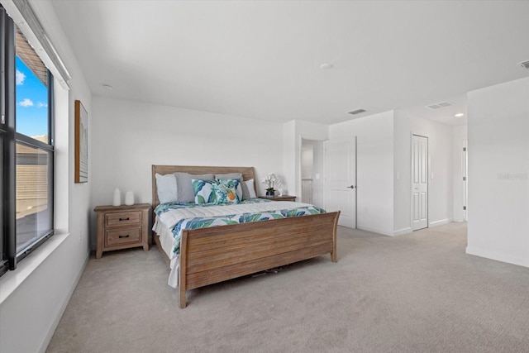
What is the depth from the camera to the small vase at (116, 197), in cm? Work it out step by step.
Edges: (117, 188), (116, 206)
True span across the line of sight ≈ 26.2 cm
Span in pixels = √((117 - 116)² + (206 - 188)²) = 18 px
Focal length ≈ 240 px
Depth = focal length × true span / span in pixels = 240 × 26.2 / 18 = 349.3 cm
